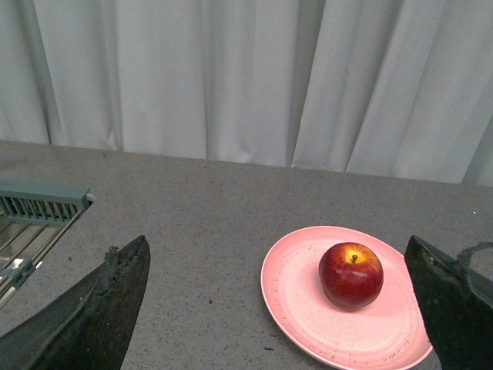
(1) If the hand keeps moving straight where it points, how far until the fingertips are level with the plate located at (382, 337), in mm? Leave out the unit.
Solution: 152
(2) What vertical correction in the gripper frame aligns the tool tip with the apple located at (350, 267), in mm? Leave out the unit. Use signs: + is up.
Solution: -199
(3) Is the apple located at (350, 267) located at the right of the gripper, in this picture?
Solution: yes
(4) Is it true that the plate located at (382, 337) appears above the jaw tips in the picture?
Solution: no
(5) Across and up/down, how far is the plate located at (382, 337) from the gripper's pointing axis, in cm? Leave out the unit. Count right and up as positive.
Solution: (+15.6, -27.4)
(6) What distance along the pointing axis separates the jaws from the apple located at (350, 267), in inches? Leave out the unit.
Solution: 7.6
